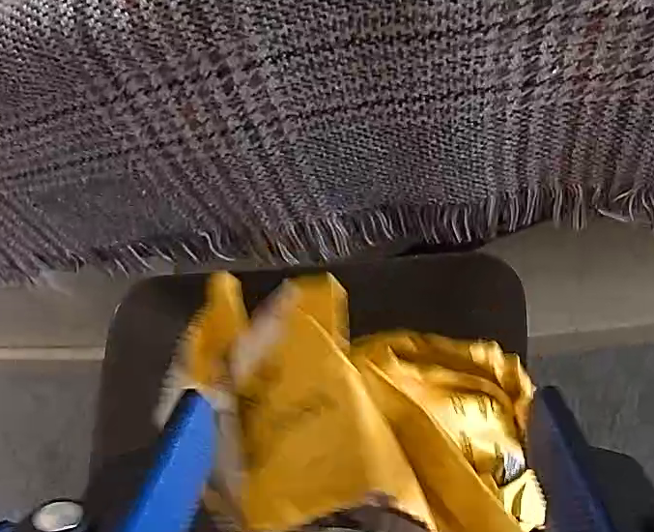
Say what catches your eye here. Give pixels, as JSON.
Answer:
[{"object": "crumpled yellow wrapper", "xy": [375, 458]}]

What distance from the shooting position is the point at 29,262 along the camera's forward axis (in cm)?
27.8

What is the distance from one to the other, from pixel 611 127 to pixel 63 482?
530 mm

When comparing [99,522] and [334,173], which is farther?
[334,173]

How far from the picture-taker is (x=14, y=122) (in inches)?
7.01

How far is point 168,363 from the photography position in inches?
10.41

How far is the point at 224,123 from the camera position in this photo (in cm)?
18.3

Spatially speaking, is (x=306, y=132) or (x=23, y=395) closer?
(x=306, y=132)

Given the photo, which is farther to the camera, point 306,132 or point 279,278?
point 279,278

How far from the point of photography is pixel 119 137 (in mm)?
190

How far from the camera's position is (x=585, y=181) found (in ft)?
0.669

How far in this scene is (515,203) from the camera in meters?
0.222

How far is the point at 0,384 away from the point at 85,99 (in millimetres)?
507

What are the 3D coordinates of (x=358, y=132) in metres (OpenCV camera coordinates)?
(0.010, -0.042, 0.185)

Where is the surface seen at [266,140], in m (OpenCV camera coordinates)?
(-0.020, -0.041, 0.190)

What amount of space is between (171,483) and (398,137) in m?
0.130

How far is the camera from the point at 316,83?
0.166m

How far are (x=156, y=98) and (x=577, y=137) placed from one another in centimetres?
13.5
